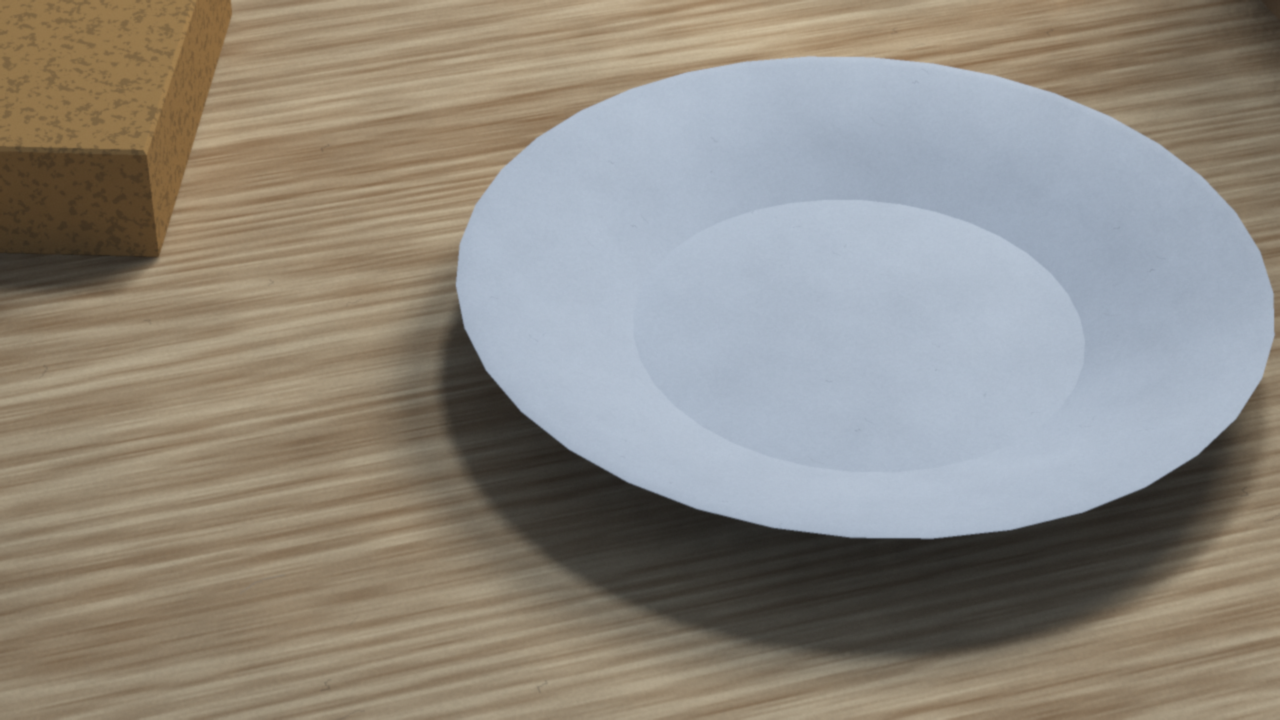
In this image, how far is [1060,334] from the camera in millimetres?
555

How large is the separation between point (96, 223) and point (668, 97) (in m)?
0.131

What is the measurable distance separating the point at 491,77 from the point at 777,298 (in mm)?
115

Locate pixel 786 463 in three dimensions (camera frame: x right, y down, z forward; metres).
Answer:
(0.029, 0.020, 0.520)

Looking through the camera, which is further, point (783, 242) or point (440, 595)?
point (783, 242)

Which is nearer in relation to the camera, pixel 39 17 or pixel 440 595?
pixel 440 595

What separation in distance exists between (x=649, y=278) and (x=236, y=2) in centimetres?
16.1

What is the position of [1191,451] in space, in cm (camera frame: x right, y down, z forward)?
(10.5, 1.7, 50.1)

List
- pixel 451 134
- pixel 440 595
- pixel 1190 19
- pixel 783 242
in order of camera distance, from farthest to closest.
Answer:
1. pixel 1190 19
2. pixel 451 134
3. pixel 783 242
4. pixel 440 595

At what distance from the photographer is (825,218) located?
58.8 cm

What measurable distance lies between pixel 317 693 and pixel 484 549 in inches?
1.90

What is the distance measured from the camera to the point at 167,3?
24.09 inches

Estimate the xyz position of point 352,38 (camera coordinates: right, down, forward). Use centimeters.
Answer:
(-7.1, -8.0, 65.5)

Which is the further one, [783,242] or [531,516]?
[783,242]

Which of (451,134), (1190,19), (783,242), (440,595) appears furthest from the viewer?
(1190,19)

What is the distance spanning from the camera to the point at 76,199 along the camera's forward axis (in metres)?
0.571

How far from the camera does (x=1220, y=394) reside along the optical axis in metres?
0.517

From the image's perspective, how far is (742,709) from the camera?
1.552 feet

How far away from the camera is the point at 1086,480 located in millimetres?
499

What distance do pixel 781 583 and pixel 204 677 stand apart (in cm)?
10.9

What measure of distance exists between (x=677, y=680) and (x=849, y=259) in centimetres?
13.2

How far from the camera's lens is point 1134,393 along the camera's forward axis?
52.9 centimetres

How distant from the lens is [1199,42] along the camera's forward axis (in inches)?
25.90
